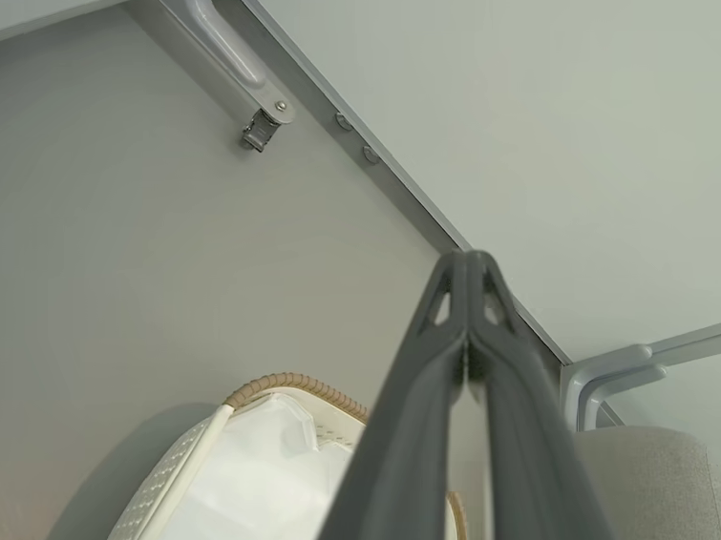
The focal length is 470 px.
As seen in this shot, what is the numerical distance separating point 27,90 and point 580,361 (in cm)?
94.0

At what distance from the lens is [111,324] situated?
19.40 inches

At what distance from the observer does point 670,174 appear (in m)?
0.58

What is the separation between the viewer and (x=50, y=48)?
54.5cm

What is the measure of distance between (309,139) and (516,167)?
0.33m

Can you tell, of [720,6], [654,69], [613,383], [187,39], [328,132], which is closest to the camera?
[720,6]

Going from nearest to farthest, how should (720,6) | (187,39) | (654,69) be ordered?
(720,6), (654,69), (187,39)

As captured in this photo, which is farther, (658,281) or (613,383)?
(613,383)

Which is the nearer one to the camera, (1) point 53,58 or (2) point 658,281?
(1) point 53,58

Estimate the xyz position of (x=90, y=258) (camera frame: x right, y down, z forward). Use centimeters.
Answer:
(-25.6, -1.3, 50.2)

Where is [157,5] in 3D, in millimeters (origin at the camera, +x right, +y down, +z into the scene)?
(-266, -350, 646)

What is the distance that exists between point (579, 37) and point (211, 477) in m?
0.61

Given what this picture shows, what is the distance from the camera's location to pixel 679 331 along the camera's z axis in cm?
75.8

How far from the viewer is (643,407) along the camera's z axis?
92.6cm

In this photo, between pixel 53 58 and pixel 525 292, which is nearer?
pixel 53 58

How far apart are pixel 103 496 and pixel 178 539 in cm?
8.9

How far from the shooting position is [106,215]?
524 mm

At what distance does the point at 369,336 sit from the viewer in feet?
2.27

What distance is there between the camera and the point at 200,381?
0.52 meters

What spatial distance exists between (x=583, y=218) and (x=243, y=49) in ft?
1.76

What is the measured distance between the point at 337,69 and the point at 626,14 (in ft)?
1.30

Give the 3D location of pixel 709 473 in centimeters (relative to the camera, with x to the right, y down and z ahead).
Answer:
(44.8, 26.9, 54.1)

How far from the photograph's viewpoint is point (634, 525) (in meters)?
0.54
